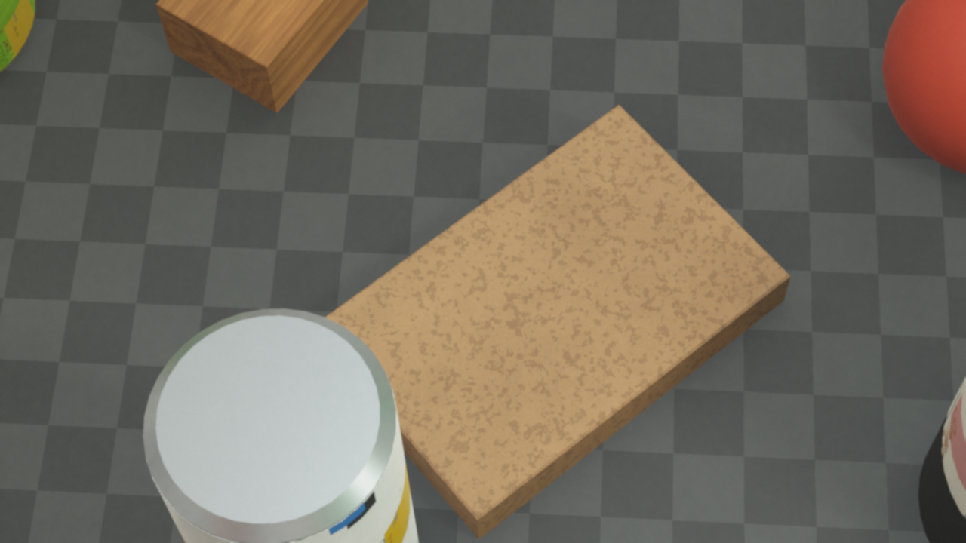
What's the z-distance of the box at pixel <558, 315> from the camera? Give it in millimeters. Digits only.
616
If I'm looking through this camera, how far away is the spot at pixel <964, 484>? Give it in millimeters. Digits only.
551
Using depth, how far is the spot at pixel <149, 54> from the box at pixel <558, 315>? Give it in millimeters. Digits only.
187
